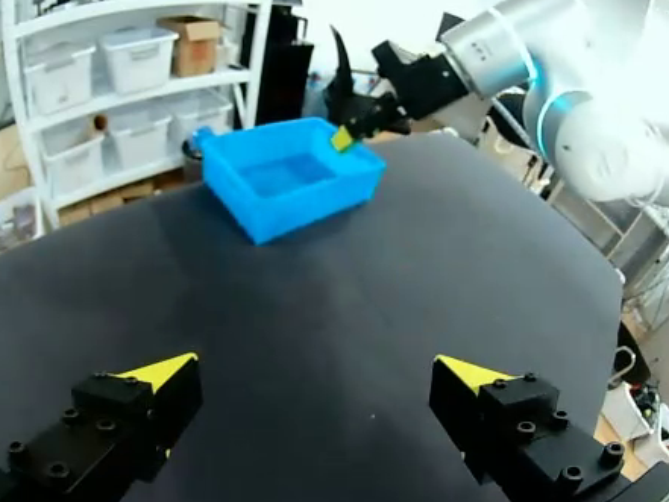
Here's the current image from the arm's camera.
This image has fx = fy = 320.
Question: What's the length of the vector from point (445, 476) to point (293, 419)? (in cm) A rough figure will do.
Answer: 16cm.

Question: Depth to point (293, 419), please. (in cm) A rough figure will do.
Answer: 26cm.

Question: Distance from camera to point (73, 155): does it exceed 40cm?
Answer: Yes.

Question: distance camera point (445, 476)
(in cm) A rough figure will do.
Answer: 24cm.

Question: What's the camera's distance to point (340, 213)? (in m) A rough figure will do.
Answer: 0.48m.

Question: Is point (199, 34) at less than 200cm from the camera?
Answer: Yes.

